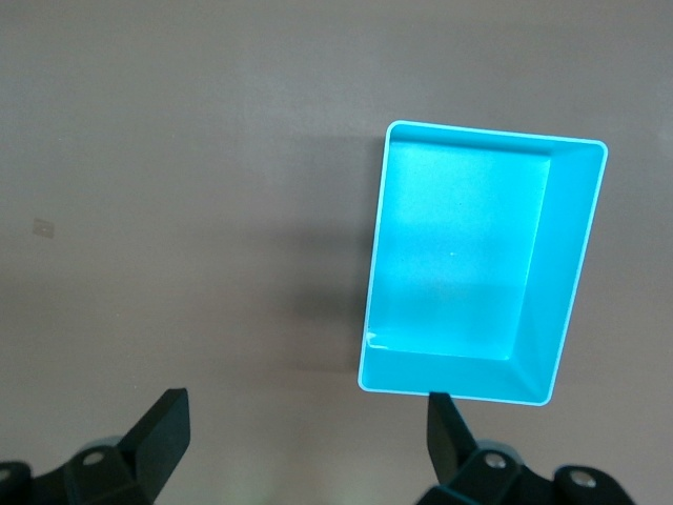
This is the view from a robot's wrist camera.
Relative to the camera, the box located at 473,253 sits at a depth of 562 mm.
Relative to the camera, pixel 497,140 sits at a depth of 472 mm.
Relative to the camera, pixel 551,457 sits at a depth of 628 mm.
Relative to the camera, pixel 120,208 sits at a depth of 556 mm.
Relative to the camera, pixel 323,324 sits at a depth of 587 mm.
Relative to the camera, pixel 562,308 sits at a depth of 482 mm.
